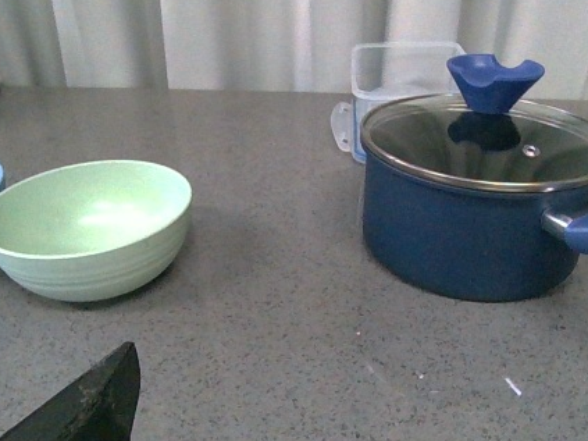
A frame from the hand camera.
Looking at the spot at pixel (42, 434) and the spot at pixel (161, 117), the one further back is the spot at pixel (161, 117).
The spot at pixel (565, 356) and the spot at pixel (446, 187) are 12 cm apart.
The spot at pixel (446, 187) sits 32 cm from the camera.
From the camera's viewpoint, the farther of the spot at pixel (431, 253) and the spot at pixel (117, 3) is the spot at pixel (117, 3).
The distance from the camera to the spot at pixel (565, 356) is 32 cm.
